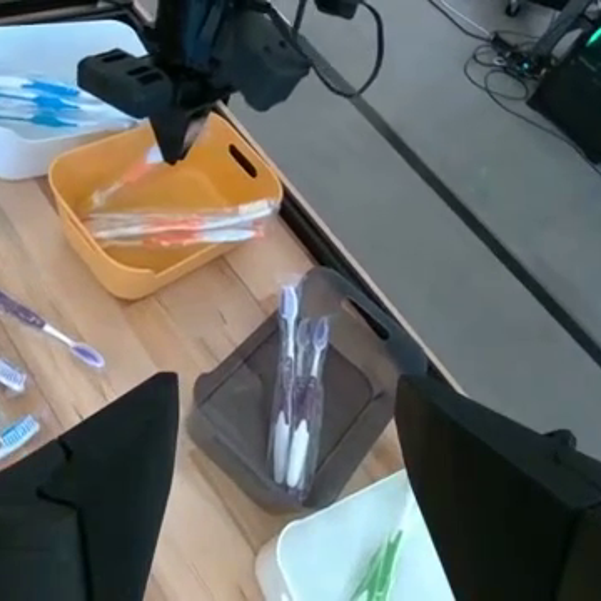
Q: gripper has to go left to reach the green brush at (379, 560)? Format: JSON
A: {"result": false}
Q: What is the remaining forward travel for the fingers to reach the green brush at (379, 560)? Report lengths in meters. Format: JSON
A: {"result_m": 0.223}
